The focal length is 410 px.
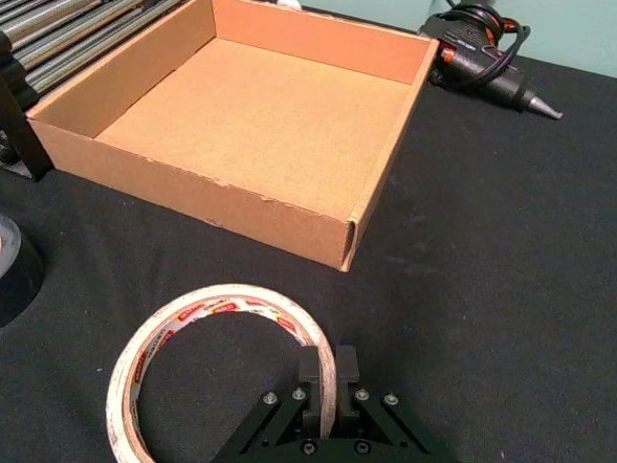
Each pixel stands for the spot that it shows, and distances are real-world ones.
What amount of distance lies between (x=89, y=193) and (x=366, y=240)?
0.17 meters

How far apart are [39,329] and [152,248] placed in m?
0.06

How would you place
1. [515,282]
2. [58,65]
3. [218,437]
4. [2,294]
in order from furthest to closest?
[58,65] → [515,282] → [2,294] → [218,437]

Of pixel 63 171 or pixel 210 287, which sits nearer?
pixel 210 287

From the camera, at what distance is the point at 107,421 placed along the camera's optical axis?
0.538 ft

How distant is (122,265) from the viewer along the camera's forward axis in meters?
0.21

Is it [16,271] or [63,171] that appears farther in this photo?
[63,171]

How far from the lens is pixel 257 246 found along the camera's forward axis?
0.737 feet

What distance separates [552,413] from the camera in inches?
6.79

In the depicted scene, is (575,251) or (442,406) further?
(575,251)

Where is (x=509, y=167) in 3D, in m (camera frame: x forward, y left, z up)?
(0.272, -0.134, 0.043)

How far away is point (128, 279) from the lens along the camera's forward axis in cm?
21.0

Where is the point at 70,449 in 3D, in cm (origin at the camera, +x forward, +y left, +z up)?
(16.0, 9.3, -8.5)

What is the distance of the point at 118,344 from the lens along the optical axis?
0.19m

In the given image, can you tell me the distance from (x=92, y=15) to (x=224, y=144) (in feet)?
0.37

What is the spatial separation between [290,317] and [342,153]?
0.422ft

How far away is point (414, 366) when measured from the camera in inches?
7.27

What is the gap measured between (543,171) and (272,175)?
0.18 m

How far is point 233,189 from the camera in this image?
0.20 metres

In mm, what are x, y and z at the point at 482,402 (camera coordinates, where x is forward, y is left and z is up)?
(175, -74, -73)

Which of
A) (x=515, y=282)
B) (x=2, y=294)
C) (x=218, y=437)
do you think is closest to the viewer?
(x=218, y=437)

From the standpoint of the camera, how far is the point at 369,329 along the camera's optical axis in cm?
19.6

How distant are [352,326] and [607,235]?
0.536 feet
